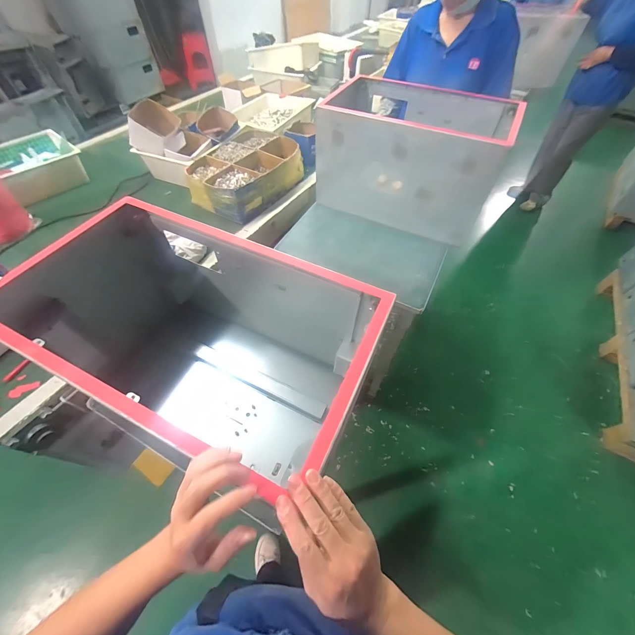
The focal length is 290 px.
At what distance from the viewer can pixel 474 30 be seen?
928 mm

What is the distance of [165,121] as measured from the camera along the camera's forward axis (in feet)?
3.563

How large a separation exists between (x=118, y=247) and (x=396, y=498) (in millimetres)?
1311

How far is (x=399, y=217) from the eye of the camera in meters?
0.936

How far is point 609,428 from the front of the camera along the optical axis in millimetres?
1303

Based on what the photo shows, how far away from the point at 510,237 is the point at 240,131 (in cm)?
191.9

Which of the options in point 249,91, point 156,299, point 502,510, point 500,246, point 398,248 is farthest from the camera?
point 500,246

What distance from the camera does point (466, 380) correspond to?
1.475 metres

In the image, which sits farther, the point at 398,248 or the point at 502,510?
the point at 502,510

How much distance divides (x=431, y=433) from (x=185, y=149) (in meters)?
1.551

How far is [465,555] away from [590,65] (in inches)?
104.16

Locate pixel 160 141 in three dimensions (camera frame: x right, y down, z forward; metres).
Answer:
(-0.568, -0.636, 1.043)

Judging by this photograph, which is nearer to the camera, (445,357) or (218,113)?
(218,113)

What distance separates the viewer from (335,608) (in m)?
0.239

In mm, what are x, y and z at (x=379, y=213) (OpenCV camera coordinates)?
(205, -343, 951)

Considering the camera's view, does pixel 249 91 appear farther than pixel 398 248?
Yes

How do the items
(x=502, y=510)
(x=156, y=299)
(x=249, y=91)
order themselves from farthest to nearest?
(x=249, y=91) > (x=502, y=510) > (x=156, y=299)

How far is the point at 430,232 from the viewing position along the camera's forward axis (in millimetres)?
920

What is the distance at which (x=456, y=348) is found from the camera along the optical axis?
1.595 metres

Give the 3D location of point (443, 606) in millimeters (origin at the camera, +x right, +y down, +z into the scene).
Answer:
(450, 1033, 1034)

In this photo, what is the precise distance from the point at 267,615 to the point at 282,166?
1123 millimetres

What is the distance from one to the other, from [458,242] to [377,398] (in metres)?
0.787

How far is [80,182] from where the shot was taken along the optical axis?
1.130 meters
